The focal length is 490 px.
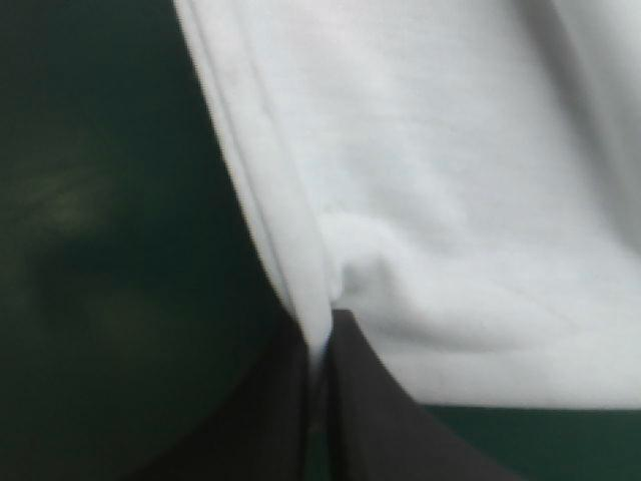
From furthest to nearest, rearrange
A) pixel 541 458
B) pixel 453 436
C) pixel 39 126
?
pixel 541 458, pixel 39 126, pixel 453 436

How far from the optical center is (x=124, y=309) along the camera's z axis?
0.116 m

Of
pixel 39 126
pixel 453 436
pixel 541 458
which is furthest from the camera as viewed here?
pixel 541 458

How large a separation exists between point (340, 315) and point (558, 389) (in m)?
0.063

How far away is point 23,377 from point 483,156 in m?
0.125

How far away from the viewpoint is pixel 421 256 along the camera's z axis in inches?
5.02

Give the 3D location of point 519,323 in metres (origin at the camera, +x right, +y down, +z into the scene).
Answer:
(0.052, 0.027, 0.127)

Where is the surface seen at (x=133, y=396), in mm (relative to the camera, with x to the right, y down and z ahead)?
(-45, 44, 123)

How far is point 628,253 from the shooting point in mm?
131

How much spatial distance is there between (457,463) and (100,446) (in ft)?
0.327

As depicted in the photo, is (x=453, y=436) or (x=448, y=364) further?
(x=448, y=364)

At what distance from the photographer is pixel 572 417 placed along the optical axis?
0.446ft

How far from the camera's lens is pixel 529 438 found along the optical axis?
136 millimetres

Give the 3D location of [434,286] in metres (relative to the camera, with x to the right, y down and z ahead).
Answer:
(0.030, 0.018, 0.126)

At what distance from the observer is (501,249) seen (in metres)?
0.130

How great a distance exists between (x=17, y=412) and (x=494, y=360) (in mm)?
118

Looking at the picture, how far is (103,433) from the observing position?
125 millimetres

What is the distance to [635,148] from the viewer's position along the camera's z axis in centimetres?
12.5

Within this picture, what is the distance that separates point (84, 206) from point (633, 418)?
153mm

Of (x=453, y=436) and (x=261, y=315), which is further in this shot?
(x=261, y=315)

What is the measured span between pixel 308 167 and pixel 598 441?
111 mm

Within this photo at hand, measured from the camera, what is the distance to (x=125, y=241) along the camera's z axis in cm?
11.2
